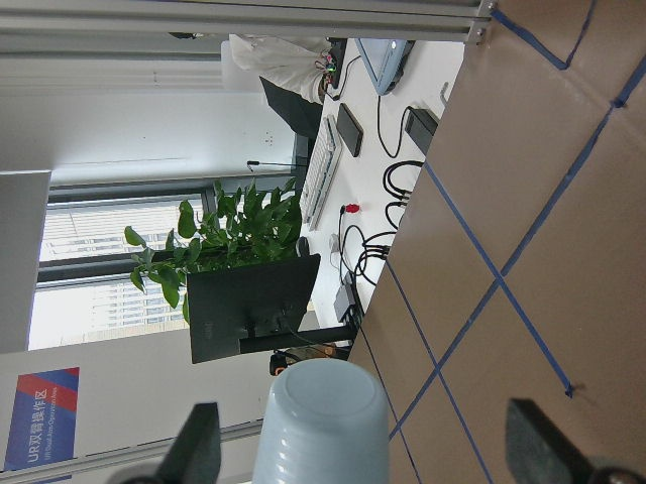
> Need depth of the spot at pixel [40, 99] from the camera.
I'd say 322.9 cm.
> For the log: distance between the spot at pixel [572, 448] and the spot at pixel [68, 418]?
About 276.7 cm.
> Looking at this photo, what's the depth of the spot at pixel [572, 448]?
It's roughly 11.4 cm from the lens.
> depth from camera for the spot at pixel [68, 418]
235.3 cm or so.
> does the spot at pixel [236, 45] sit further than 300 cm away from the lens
No
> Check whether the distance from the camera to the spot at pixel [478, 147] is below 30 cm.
No
